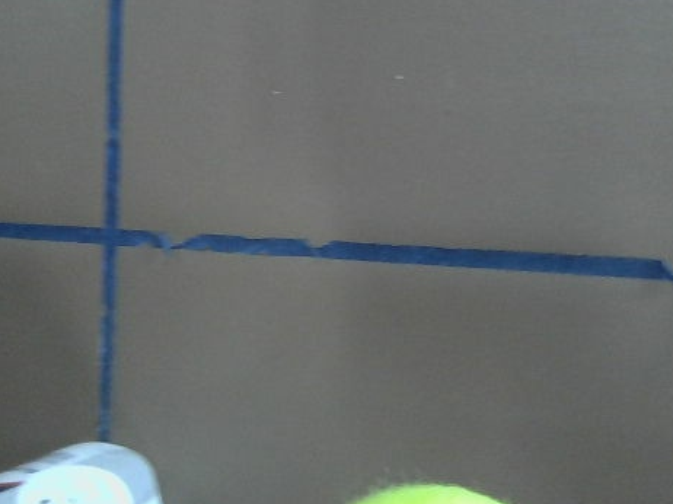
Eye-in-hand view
Kindly provide the distance between pixel (x=353, y=245) and pixel (x=236, y=0). I need it in centimeters. No need to be exact. Digits only. 16
Can you measure pixel (x=204, y=258) to pixel (x=478, y=175) in centimeters? No need to be exact. Digits only. 16
Pixel (x=236, y=0) is how far from the camera in centimeters? No need to be exact. Digits only. 38
Relative to the camera, is pixel (x=96, y=92) farther off than pixel (x=587, y=436)? yes
Pixel (x=353, y=348) — depth in centimeters? No need to be exact. Digits only. 37
